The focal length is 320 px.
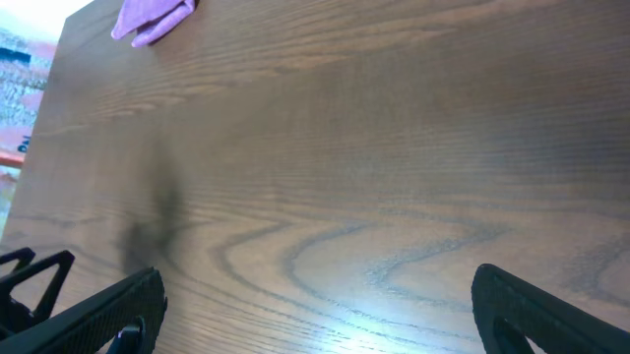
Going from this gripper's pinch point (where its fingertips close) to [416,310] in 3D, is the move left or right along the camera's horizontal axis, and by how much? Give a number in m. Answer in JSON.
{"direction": "right", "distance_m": 0.083}

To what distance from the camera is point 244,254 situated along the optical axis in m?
0.35

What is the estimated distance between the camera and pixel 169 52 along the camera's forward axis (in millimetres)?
534

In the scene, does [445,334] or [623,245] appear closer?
[623,245]

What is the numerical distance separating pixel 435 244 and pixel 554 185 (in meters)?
0.09

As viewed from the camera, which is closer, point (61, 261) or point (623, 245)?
point (623, 245)

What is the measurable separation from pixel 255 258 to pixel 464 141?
23.5 centimetres

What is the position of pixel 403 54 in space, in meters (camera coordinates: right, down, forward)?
(0.089, -0.118, 0.310)

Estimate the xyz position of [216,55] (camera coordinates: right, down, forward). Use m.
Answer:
(-0.140, -0.175, 0.464)

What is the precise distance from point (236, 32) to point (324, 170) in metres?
0.26

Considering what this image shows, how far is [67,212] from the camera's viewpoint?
59.1 cm

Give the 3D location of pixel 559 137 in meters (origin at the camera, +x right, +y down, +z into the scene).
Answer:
(0.179, -0.028, 0.229)

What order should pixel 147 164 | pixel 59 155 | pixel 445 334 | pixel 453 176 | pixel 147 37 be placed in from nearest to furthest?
1. pixel 445 334
2. pixel 453 176
3. pixel 147 164
4. pixel 147 37
5. pixel 59 155

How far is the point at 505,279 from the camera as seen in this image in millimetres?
81

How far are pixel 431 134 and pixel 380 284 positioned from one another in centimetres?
13.7

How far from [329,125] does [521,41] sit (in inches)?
7.07

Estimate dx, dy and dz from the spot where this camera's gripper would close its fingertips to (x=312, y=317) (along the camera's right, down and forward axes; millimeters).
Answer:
(1, 96, 200)

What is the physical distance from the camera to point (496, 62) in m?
0.26

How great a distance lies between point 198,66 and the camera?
0.48 metres

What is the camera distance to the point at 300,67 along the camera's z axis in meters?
0.37

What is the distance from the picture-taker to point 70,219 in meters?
0.58

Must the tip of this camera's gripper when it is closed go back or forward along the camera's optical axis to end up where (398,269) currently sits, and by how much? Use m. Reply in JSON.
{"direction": "forward", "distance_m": 0.171}

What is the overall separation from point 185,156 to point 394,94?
0.969ft

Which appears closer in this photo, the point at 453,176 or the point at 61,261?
the point at 453,176

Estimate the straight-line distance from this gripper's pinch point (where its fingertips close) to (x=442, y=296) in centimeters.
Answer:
18.9

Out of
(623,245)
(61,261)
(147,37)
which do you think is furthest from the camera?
(147,37)

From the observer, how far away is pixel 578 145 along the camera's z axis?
0.729ft
